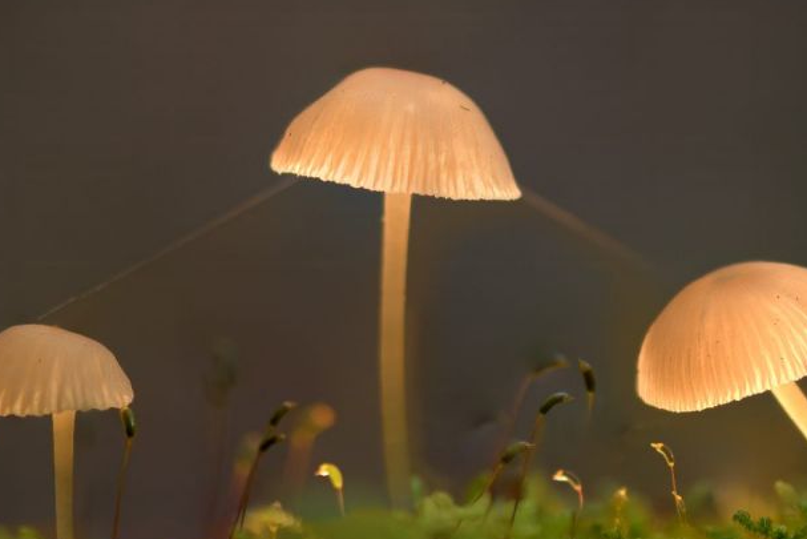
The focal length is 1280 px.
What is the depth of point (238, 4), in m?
0.150
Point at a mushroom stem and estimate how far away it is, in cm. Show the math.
Location: (395, 342)
Edges: (395, 193), (395, 506)
Size in pixels = 506 − 193 = 313 px
Physical size ≈ 3.0 cm
Depth = focal length × physical size / size in pixels = 1280 × 3.0 / 313 = 12.3 cm
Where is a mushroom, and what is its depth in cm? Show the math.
Location: (396, 165)
Edges: (394, 71), (400, 503)
Size in pixels = √((400 − 394)² + (503 − 71)²) = 432 px
Physical size ≈ 3.7 cm
Depth = focal length × physical size / size in pixels = 1280 × 3.7 / 432 = 11.0 cm
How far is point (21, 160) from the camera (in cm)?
14.4
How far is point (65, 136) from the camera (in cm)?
14.5
